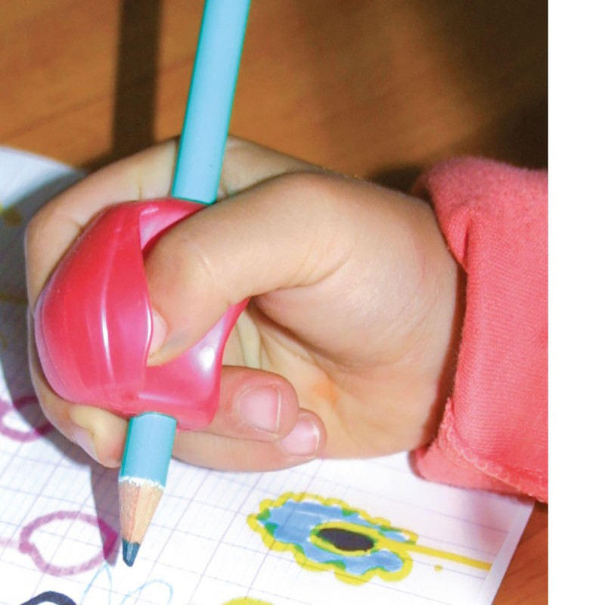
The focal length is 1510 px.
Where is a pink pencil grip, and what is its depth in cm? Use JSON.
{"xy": [121, 324], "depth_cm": 23.8}
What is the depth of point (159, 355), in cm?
24.3
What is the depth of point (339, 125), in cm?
33.5
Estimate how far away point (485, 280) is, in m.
0.28
